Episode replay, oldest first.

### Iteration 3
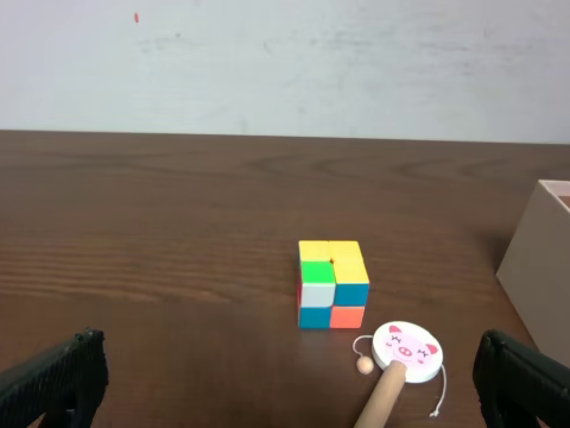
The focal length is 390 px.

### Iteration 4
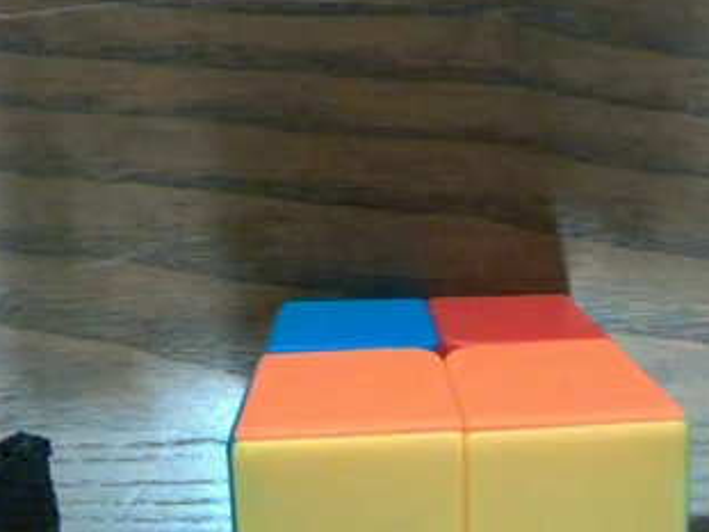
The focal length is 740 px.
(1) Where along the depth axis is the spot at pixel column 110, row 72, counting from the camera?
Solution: In this image, the depth of the spot at pixel column 110, row 72 is roughly 12.0 cm.
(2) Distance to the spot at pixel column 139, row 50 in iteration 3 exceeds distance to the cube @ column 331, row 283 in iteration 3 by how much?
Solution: The distance from the camera to the spot at pixel column 139, row 50 in iteration 3 minus the distance to the cube @ column 331, row 283 in iteration 3 comes out to 27.1 cm.
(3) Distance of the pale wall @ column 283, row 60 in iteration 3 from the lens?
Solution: The z-distance from the camera to the pale wall @ column 283, row 60 in iteration 3 is 55.4 cm.
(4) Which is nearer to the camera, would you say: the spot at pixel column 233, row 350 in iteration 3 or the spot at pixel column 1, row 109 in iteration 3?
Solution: Comparing how far the spot at pixel column 233, row 350 in iteration 3 and the spot at pixel column 1, row 109 in iteration 3 are from the camera, the nearer is the spot at pixel column 233, row 350 in iteration 3.
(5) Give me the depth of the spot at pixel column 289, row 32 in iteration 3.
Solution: The distance from the camera to the spot at pixel column 289, row 32 in iteration 3 is 53.4 cm.
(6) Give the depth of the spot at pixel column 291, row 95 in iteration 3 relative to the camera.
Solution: From the lens, the spot at pixel column 291, row 95 in iteration 3 is about 58.3 cm away.
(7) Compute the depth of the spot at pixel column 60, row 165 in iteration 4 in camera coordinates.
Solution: Measured from the camera, the spot at pixel column 60, row 165 in iteration 4 is 12.4 cm away.
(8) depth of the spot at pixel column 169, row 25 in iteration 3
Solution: The camera sees the spot at pixel column 169, row 25 in iteration 3 at a depth of 53.0 cm.
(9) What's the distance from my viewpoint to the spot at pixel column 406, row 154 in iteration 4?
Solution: Seen from the camera, the spot at pixel column 406, row 154 in iteration 4 lies at a depth of 12.3 cm.
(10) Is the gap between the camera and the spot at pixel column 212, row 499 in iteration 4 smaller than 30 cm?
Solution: Yep
